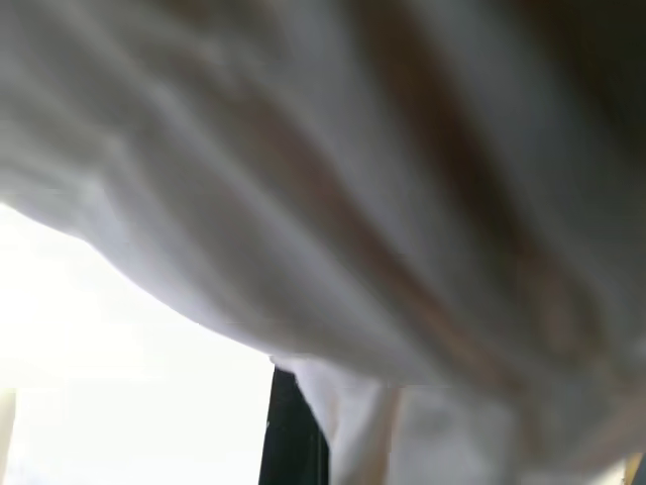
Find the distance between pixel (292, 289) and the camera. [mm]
82mm
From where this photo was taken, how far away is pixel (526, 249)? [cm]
7.5cm
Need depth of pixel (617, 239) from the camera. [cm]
7.1cm
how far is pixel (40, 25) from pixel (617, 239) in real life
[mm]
111mm
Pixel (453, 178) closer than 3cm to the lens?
No
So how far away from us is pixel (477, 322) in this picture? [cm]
8.1cm
